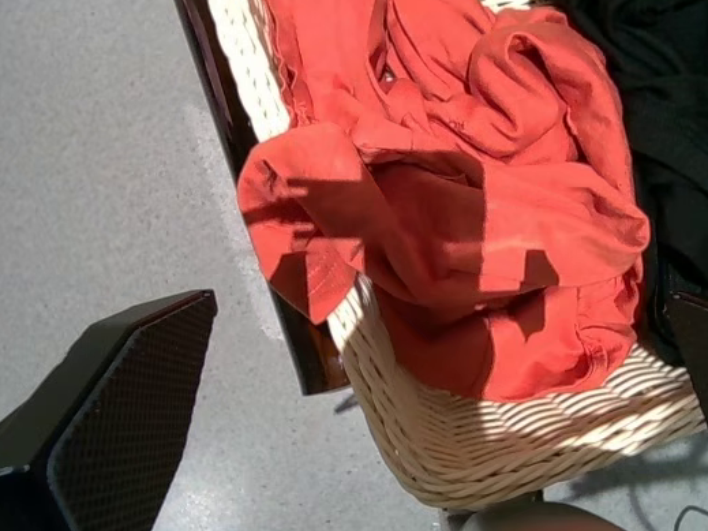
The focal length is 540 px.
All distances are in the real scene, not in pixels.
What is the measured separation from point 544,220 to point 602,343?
0.234 ft

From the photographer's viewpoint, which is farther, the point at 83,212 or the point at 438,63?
the point at 83,212

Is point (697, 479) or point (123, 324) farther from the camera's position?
point (697, 479)

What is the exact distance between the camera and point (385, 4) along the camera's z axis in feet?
0.84

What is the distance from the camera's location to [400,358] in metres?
0.26

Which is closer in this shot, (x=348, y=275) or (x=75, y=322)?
(x=348, y=275)

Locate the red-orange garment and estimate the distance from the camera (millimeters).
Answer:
[454,213], 215 millimeters

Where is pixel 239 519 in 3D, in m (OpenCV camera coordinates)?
(-0.137, 0.304, 0.649)

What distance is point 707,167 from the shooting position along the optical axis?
218 mm

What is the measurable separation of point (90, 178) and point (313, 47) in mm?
512

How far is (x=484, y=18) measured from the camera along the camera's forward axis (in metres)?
0.25

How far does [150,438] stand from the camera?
9.0 centimetres

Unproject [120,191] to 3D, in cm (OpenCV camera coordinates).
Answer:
(-27.9, -8.9, 65.2)

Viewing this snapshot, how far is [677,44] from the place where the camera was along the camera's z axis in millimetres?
231

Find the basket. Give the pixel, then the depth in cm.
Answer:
(493,459), 22.6 cm

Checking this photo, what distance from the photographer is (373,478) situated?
63.5 centimetres

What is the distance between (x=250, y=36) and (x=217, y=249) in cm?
45.1

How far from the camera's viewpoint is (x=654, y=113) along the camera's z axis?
223 mm

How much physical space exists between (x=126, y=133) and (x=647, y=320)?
1.992ft
